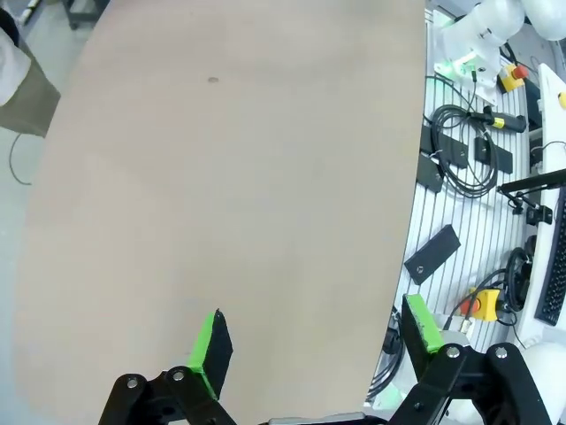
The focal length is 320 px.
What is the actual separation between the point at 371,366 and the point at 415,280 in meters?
0.25

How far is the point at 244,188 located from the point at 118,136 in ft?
0.66

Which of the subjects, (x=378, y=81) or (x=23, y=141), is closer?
(x=378, y=81)

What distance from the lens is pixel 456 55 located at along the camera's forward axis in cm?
67.2

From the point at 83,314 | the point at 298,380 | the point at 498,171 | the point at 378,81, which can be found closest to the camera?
the point at 83,314

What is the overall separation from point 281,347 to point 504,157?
0.75 m

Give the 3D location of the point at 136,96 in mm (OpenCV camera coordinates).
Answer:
(-217, -179, 423)

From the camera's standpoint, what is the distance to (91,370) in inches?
15.04

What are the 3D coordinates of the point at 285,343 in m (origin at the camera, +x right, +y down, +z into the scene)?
(0.005, 0.183, 0.441)

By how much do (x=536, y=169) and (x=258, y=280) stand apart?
910 mm

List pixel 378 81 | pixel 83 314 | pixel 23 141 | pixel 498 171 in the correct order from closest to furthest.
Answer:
pixel 83 314 < pixel 378 81 < pixel 498 171 < pixel 23 141

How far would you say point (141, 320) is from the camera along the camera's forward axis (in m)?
0.41

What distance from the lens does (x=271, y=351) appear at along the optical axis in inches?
17.20

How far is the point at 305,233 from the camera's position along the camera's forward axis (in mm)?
458

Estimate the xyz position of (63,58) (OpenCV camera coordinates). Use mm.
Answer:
(-1072, -773, 1174)

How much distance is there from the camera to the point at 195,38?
446mm

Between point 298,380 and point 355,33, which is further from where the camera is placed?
point 355,33

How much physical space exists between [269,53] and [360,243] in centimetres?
33.2

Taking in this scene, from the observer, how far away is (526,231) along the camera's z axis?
741mm

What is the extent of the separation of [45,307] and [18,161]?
121.3 cm

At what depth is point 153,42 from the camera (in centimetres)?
43.2

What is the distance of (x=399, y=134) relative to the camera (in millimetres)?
502

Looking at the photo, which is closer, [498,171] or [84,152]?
[84,152]
